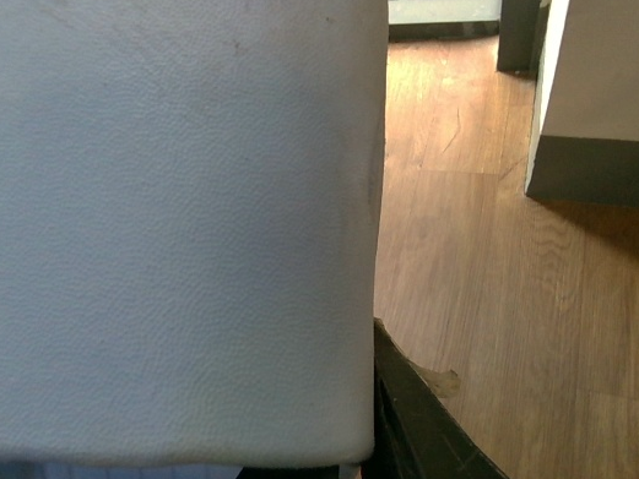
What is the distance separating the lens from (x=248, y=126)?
6.0cm

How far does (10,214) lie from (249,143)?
0.031m

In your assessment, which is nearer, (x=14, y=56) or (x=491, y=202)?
(x=14, y=56)

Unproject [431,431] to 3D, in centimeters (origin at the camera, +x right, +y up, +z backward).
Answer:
(1.5, -2.7, -6.8)

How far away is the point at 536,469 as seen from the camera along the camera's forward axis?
0.491 m

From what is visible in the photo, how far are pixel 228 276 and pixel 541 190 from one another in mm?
673

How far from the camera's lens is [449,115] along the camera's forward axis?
764mm

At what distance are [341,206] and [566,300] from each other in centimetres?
58.3

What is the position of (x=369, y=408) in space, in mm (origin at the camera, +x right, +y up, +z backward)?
(7, -24, -71)

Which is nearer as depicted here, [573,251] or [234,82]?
[234,82]

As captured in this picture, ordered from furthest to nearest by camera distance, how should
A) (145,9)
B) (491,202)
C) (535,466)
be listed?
(491,202) > (535,466) > (145,9)

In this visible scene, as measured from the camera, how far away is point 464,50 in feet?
2.779

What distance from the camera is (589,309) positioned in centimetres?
56.4

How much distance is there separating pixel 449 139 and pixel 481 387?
1.212 ft

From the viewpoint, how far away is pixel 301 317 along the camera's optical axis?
6.4 centimetres

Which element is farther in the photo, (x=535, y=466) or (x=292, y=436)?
(x=535, y=466)

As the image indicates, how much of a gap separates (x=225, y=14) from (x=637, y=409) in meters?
0.589

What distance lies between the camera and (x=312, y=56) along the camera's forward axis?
0.209ft

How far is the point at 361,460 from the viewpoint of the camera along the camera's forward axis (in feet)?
0.229

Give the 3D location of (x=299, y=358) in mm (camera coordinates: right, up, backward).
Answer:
(-3, -15, -64)

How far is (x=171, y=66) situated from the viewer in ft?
0.193

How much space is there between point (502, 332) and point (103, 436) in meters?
0.565

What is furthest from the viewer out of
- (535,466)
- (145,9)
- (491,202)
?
(491,202)
